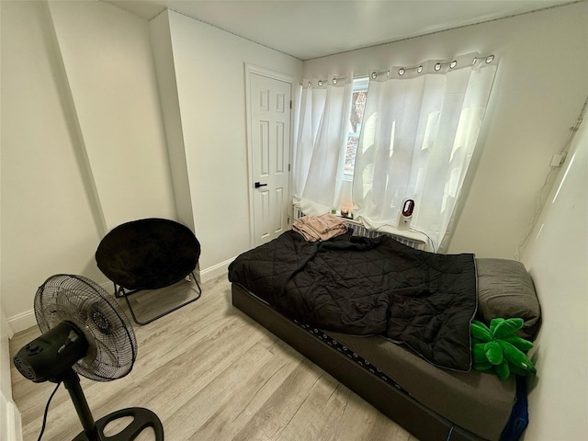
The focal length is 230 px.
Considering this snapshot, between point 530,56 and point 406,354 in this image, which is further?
point 530,56

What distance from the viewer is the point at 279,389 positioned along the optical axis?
143cm

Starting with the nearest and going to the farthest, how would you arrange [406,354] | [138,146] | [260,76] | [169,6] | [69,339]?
[69,339]
[406,354]
[169,6]
[138,146]
[260,76]

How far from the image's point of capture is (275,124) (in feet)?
8.83

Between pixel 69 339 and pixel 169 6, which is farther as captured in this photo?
pixel 169 6

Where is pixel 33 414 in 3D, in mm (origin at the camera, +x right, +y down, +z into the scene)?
(-1431, 1068, 1259)

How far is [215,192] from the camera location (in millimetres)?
2314

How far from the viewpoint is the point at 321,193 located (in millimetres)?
2951

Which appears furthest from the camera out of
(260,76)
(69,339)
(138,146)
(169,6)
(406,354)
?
(260,76)

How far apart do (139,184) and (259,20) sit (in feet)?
5.60

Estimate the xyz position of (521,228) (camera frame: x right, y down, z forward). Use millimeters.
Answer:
(1870, 64, 1884)

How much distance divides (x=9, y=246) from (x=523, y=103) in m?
3.90

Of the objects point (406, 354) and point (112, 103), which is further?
point (112, 103)

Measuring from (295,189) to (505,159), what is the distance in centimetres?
217

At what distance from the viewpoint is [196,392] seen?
1401 mm

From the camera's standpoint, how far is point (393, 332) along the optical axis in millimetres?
1290

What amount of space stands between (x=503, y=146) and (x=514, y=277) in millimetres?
1122

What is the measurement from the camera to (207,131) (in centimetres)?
210

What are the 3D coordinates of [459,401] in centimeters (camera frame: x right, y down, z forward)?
(76, 83, 105)

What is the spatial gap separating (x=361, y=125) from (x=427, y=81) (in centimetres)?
66

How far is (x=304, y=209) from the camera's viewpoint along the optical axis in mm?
3049

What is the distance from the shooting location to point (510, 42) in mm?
1706

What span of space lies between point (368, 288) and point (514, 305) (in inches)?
30.0
